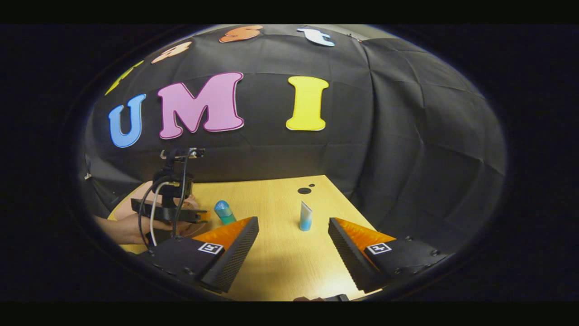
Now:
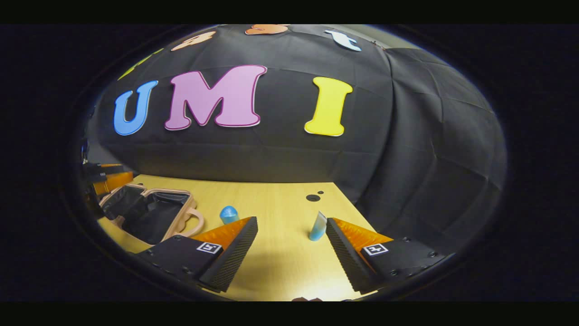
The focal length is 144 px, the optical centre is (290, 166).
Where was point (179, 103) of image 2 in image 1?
[169, 114]
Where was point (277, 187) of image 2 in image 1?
[270, 184]
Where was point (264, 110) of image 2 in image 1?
[246, 113]
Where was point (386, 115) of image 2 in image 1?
[368, 105]
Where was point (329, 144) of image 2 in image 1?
[313, 138]
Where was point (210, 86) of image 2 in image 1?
[194, 95]
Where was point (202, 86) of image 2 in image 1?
[187, 96]
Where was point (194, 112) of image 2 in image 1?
[184, 121]
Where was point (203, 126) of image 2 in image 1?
[194, 132]
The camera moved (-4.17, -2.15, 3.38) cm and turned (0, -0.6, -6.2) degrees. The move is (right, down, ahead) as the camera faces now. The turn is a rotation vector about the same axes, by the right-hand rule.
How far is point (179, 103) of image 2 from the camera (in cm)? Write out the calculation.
In image 1: (169, 114)
Lens distortion: too large to triangulate
Depth by eye ≈ 37.6 cm
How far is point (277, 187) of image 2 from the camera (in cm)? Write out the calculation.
In image 1: (270, 184)
Lens distortion: small
With the camera's turn undone = (270, 184) rotated by (0, 0.6, 6.2) degrees = (270, 182)
Disparity in x = 270 − 277 = -7 px, too small to triangulate
Depth by eye ≈ 63.8 cm
